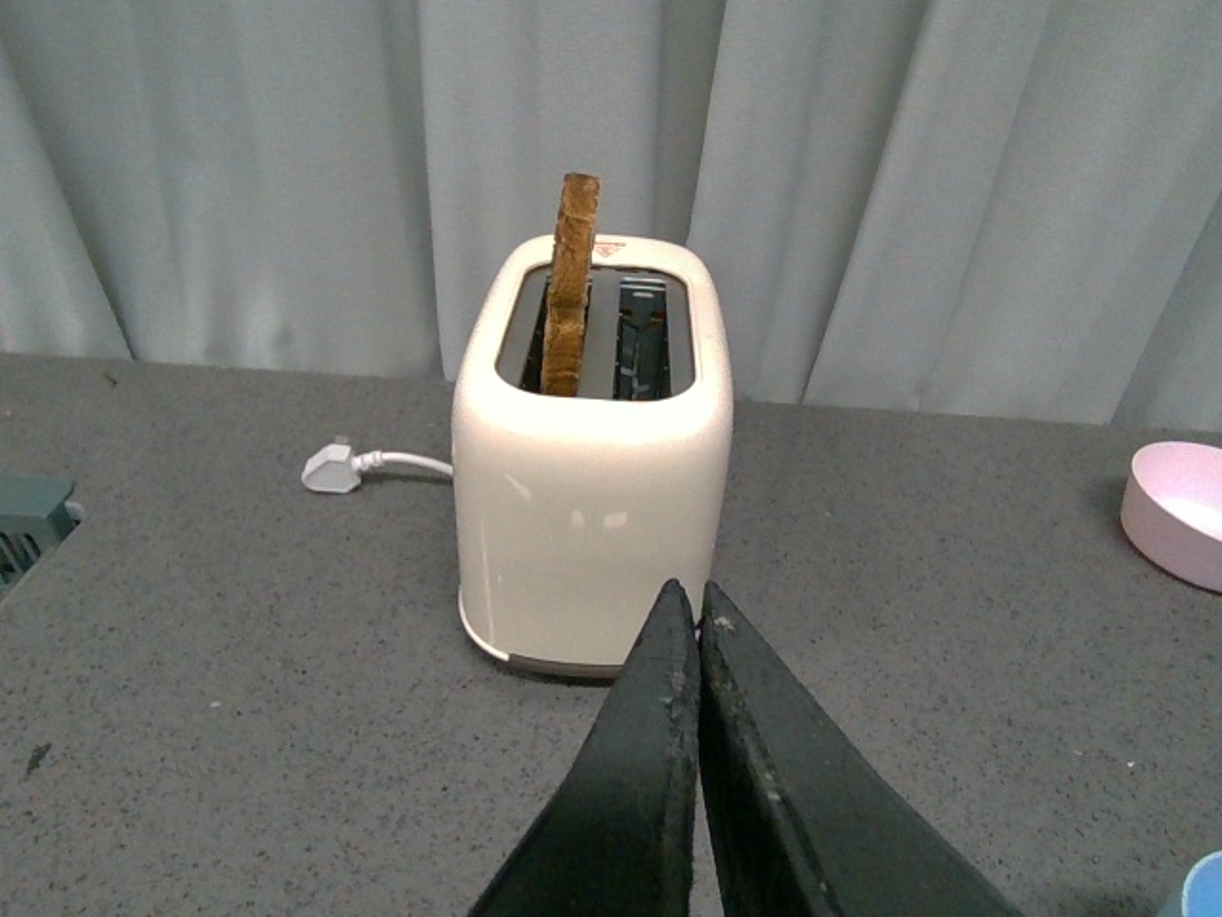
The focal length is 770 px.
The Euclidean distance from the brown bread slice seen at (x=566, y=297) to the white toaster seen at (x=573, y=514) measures 0.091 m.
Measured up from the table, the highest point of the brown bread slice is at 0.230 m.
